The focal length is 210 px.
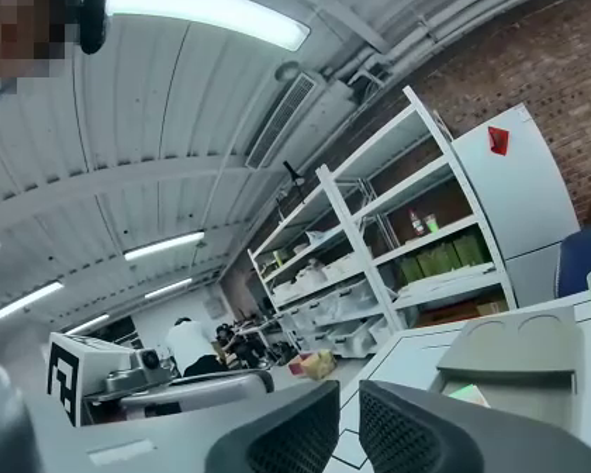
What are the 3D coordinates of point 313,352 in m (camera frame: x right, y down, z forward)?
(0.189, 1.591, 2.658)

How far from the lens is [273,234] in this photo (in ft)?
9.17

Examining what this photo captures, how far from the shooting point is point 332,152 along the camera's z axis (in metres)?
2.65

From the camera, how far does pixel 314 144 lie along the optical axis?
101.33 inches

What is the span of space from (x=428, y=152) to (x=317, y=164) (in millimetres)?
1485

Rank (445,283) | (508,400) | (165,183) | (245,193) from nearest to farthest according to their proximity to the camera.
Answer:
1. (508,400)
2. (445,283)
3. (165,183)
4. (245,193)

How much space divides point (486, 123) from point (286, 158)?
84.14 inches

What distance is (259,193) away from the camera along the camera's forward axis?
12.642ft

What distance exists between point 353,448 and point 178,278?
5.73 m

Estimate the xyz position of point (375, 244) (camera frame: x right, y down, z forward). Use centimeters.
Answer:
(91.8, 7.5, 235.6)

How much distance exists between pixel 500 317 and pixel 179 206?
360.1cm

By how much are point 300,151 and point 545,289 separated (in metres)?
2.74

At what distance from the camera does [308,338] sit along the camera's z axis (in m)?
2.65

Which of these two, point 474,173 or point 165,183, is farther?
point 165,183

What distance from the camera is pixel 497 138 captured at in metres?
0.88

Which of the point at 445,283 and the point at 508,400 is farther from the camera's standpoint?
the point at 445,283

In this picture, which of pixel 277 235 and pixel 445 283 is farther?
pixel 277 235

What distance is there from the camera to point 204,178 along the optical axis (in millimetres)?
2841

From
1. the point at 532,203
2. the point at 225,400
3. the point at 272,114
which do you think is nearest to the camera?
the point at 225,400

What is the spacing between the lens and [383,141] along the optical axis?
1.55 m

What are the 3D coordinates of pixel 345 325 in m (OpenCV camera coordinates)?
(0.562, 1.052, 2.300)

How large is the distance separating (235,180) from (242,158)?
533 millimetres

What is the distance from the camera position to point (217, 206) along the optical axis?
362.0cm
